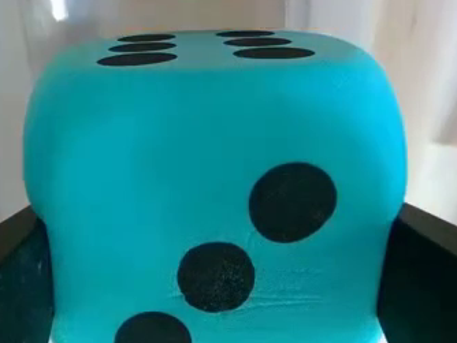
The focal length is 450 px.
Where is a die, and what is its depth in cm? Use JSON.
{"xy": [215, 141], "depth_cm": 7.6}
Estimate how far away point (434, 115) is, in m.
0.227
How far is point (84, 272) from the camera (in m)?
0.082
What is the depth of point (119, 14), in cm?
19.8
